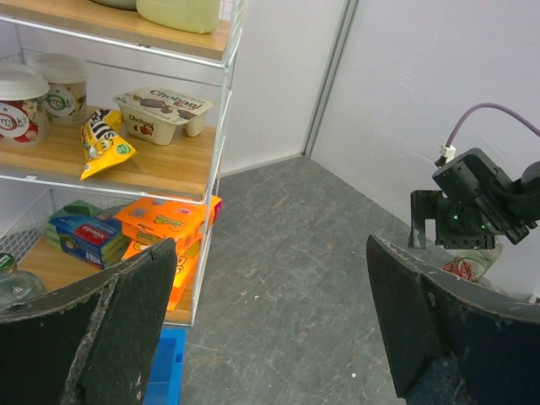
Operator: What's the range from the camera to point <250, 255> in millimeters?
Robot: 672 millimetres.
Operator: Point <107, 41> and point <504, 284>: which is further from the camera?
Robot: Point <504, 284>.
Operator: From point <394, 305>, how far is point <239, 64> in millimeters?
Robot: 740 millimetres.
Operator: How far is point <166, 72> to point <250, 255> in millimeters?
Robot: 402 millimetres.
